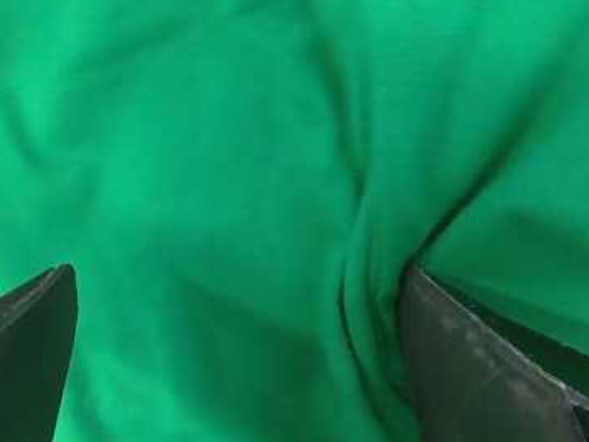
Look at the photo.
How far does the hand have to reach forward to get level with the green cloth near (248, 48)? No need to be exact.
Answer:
4 cm
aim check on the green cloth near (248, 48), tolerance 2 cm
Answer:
no
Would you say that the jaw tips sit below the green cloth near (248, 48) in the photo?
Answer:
yes
